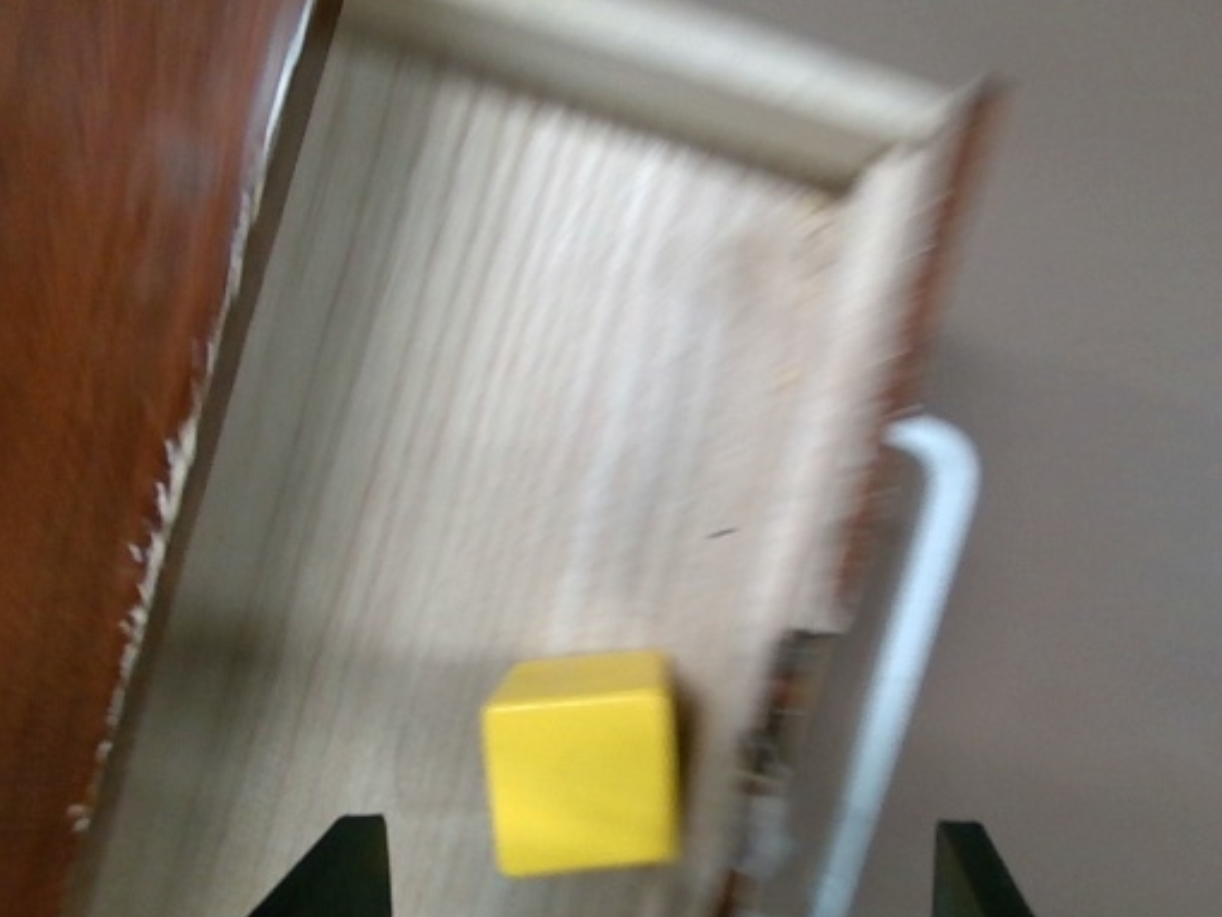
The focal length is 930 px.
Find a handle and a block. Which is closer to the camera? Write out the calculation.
Handle: pixel (894, 673), depth: about 29.3 cm
Block: pixel (584, 762), depth: about 24.8 cm
Depths: 24.8 < 29.3
Answer: block
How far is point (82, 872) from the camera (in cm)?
21.6
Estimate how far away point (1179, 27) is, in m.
0.40
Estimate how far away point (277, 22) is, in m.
0.20
